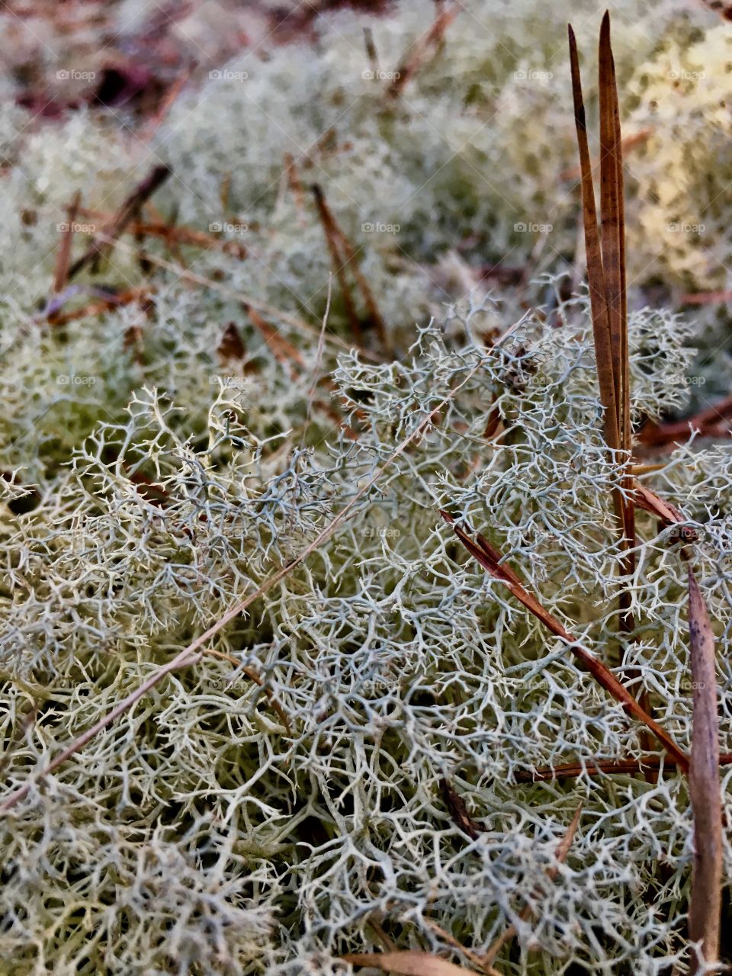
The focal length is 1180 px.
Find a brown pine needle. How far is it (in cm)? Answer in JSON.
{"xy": [595, 262], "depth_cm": 12.6}
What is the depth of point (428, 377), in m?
0.130
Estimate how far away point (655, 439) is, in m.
0.154
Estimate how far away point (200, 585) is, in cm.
11.9
